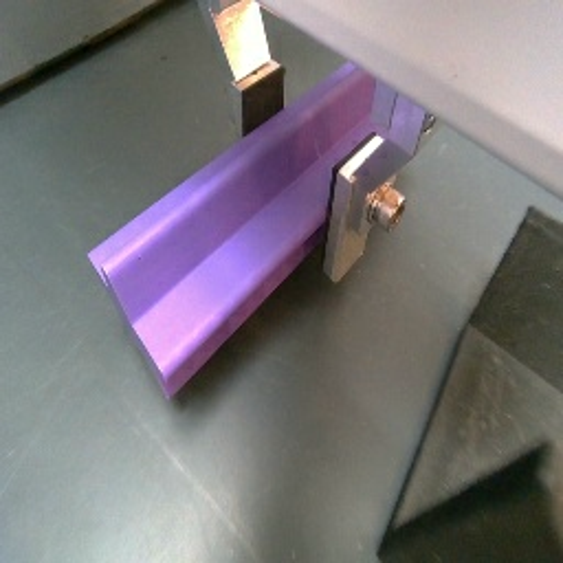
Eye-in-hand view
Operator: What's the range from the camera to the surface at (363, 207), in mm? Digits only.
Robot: 125
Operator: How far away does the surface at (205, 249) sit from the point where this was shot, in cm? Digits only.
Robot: 12.9
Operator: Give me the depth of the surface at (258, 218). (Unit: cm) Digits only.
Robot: 14.2
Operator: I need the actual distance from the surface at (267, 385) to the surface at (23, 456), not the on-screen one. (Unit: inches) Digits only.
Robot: 3.3
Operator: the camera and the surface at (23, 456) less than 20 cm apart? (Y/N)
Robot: Y
